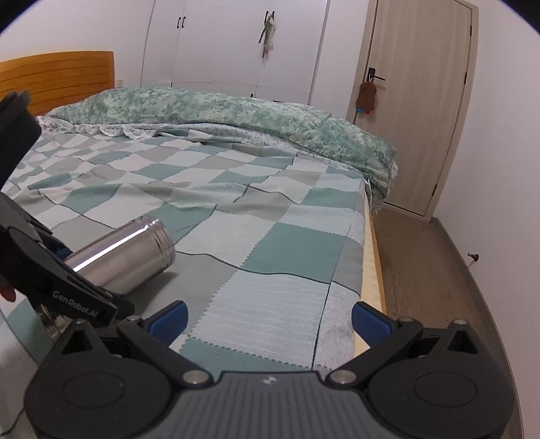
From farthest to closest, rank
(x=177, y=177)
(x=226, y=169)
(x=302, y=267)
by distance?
(x=226, y=169), (x=177, y=177), (x=302, y=267)

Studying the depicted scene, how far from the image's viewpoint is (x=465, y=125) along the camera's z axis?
1360 millimetres

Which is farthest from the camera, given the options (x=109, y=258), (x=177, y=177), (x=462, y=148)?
(x=462, y=148)

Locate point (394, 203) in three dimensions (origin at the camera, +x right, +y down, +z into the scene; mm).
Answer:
(1008, -325, 1876)

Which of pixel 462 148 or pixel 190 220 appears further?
pixel 462 148

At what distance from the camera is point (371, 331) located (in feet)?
0.357

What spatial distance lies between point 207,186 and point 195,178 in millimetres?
92

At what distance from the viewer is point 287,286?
0.249 metres

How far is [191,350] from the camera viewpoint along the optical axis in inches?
6.91

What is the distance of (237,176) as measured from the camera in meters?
0.523

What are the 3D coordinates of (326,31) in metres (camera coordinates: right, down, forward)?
(0.407, -1.584, 1.355)

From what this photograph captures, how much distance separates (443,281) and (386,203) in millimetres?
886

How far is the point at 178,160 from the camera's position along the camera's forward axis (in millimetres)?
596

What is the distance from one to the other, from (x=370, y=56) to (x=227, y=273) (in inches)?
76.74

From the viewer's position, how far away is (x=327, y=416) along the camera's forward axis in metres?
0.043

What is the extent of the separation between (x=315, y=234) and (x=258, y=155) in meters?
0.461

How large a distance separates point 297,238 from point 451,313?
1.174 m

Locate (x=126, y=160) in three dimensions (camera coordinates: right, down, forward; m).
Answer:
(-0.377, -0.213, 0.549)

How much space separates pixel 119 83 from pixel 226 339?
99.76 inches

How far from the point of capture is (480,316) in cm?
94.9

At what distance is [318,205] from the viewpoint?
42.0 centimetres

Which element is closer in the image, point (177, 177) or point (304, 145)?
point (177, 177)

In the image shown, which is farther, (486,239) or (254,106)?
(486,239)
